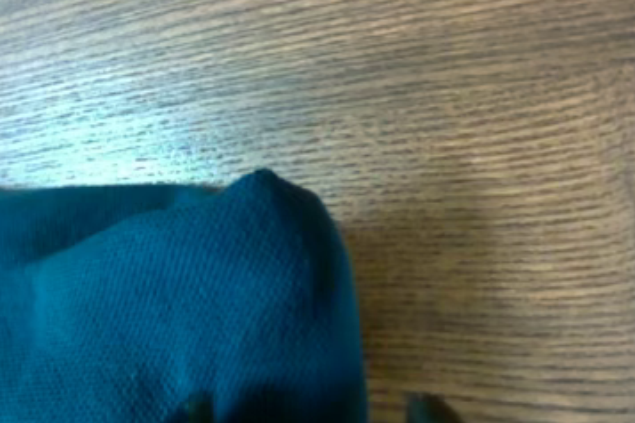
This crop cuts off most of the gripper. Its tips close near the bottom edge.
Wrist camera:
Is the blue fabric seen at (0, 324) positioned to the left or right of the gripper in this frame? left
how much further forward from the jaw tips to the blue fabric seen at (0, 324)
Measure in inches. 1.5
